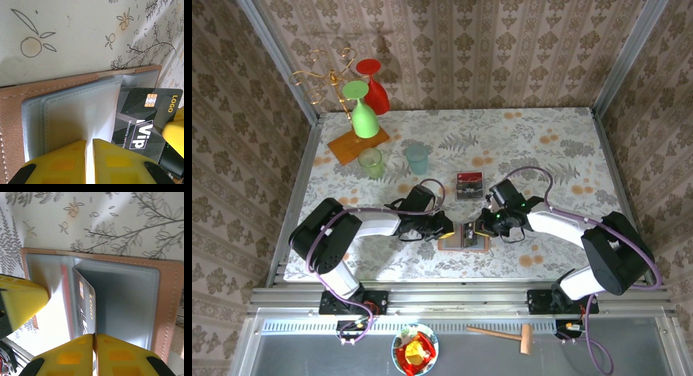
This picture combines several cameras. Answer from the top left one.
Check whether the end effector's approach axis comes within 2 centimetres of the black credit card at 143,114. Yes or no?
No.
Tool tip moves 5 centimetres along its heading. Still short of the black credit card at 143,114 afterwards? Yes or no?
No.
